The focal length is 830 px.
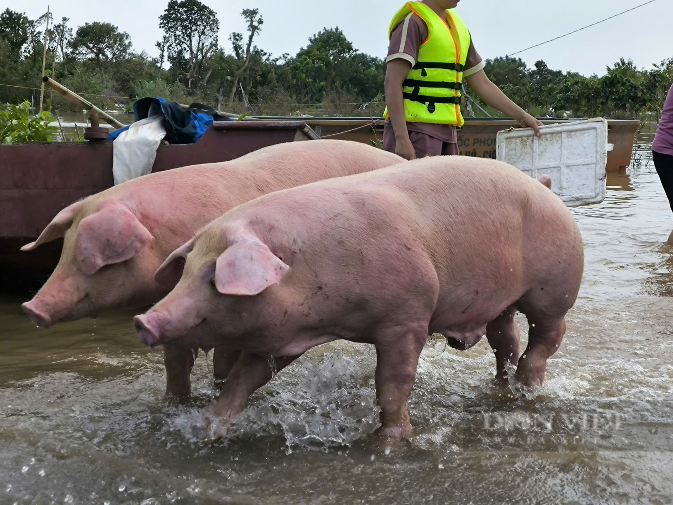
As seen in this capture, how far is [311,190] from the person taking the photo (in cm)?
347

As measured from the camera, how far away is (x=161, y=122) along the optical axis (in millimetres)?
6156

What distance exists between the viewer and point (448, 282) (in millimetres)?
3660

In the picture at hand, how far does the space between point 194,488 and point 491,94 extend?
3.96 m

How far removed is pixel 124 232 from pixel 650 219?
8.90m

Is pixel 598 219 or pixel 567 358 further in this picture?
pixel 598 219

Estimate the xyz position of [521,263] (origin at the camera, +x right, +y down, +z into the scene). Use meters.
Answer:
(0.88, 0.05, 3.94)

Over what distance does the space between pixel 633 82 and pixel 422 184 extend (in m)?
21.2

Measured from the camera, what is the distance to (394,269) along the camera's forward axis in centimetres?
336

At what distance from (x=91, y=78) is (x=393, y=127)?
85.6 feet

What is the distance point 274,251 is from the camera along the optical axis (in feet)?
10.5

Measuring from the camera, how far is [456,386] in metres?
4.67

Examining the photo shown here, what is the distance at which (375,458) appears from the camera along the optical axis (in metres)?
3.61

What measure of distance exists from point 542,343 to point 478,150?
8848mm

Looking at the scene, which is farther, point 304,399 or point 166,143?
point 166,143

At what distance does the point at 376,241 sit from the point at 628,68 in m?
26.4

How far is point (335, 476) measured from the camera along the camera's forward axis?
3.47 m

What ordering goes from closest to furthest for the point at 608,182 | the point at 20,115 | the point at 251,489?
the point at 251,489, the point at 20,115, the point at 608,182

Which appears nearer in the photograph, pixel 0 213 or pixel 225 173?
pixel 225 173

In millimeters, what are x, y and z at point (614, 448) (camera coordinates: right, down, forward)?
(1257, 885, 3736)

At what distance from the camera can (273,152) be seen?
174 inches

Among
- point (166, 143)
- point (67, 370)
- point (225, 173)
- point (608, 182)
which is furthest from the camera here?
point (608, 182)

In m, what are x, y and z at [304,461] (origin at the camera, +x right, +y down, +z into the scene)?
(-0.14, 0.91, 3.63)
